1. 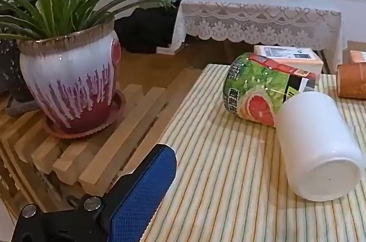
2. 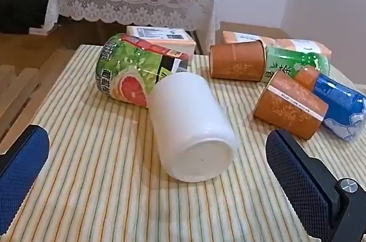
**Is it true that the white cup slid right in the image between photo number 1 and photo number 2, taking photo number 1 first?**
no

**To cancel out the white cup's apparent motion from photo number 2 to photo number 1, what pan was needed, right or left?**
right

